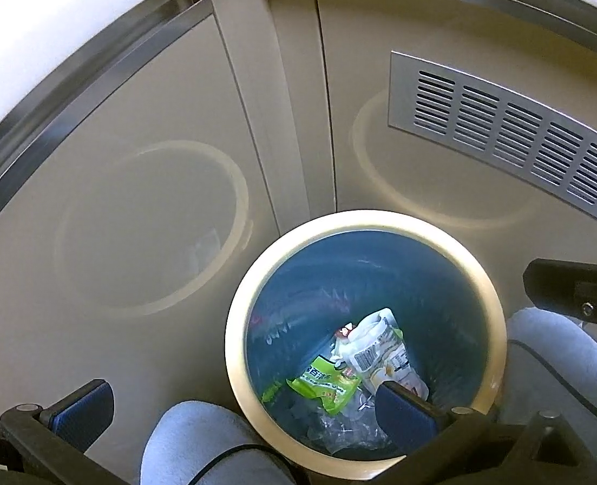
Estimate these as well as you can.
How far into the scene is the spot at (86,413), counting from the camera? 10.2 cm
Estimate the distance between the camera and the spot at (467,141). 32.7 cm
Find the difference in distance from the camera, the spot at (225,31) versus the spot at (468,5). 5.9 cm
